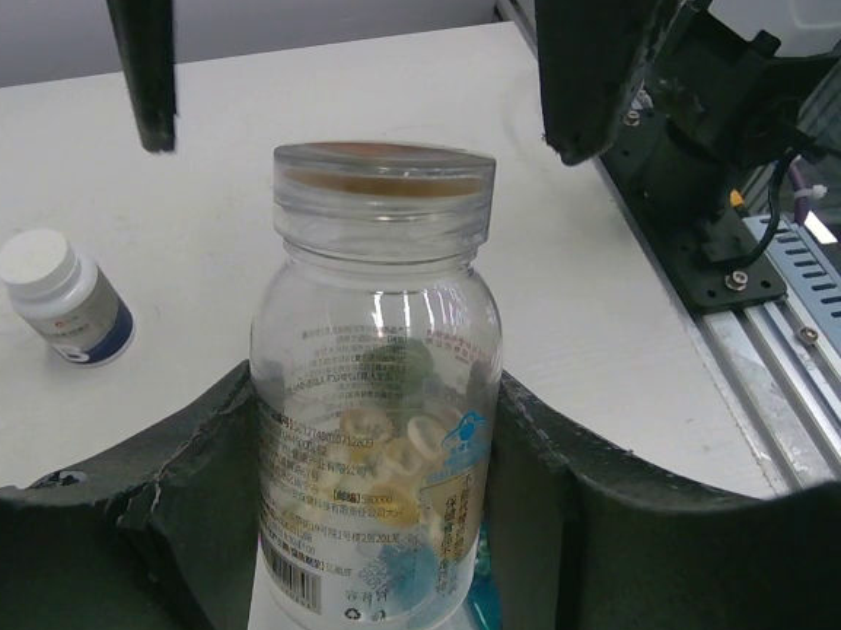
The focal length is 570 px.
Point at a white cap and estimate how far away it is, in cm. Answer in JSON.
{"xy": [35, 260], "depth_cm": 30.9}
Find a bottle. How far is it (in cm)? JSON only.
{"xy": [376, 328], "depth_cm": 9.6}
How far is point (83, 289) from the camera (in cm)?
32.4
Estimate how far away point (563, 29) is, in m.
0.11
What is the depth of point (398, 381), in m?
0.10
